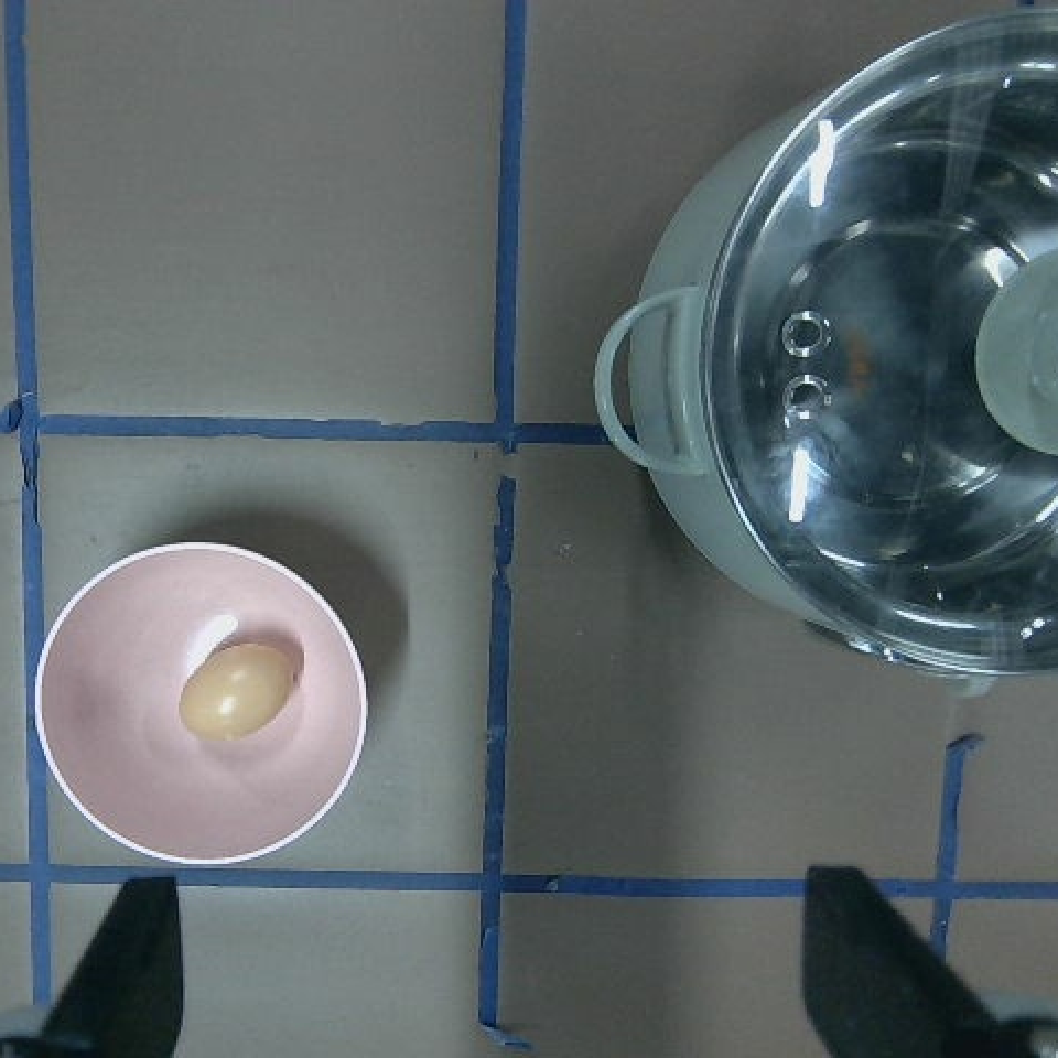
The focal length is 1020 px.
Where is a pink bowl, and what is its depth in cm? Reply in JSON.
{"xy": [181, 799], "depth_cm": 50.5}
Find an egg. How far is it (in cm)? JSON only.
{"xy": [234, 695], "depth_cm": 48.7}
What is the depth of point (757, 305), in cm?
37.6
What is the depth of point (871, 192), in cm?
44.8
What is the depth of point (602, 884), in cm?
54.3
